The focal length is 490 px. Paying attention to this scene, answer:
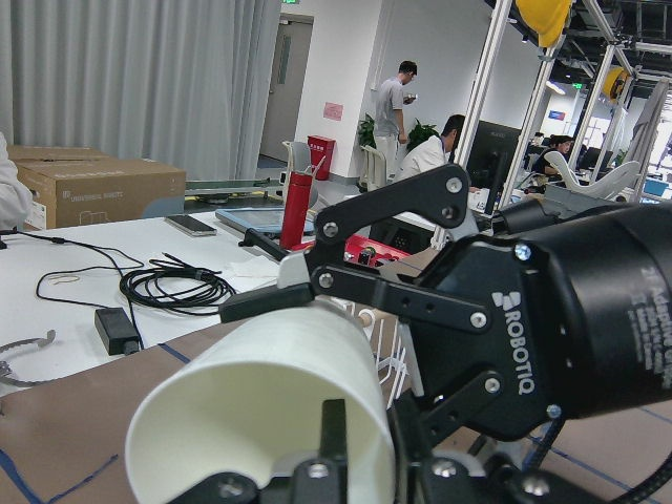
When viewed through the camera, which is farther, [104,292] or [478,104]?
[478,104]

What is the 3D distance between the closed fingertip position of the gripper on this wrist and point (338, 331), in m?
0.04

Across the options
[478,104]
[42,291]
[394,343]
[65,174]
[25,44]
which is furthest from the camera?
[25,44]

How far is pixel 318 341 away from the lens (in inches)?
6.19

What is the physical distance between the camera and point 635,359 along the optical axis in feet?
0.52

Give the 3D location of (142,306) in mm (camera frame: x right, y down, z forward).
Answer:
(-378, 100, 939)

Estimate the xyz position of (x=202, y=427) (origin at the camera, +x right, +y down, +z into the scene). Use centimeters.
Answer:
(-4.8, 6.2, 17.2)

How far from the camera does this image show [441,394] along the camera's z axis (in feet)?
0.61

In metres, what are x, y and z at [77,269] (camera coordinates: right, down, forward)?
(-0.554, 0.032, 1.030)

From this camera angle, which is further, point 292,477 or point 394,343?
point 394,343

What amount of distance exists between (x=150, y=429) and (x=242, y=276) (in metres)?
1.01

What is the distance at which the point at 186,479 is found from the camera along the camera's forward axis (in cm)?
16.8

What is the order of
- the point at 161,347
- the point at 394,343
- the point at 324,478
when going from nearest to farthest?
1. the point at 324,478
2. the point at 161,347
3. the point at 394,343

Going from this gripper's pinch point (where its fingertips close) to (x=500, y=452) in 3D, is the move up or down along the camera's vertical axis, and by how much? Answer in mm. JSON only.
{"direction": "down", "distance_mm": 22}

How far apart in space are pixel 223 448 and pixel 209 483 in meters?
0.08

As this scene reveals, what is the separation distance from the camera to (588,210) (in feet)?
0.66

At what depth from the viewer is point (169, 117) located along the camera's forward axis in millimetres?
3990

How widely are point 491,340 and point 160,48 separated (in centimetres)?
414.8

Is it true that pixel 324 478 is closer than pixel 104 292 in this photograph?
Yes

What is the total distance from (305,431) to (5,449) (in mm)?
434

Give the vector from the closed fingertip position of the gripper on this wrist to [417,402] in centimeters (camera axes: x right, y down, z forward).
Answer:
(1.8, 0.1, 3.0)

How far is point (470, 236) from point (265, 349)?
0.295 ft

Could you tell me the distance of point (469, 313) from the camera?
17.6 centimetres

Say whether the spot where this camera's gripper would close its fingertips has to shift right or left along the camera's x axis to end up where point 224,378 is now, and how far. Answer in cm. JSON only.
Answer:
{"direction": "left", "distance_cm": 5.2}

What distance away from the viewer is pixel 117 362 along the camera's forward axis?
24.83 inches

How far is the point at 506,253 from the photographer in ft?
0.59

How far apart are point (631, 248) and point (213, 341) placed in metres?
0.64
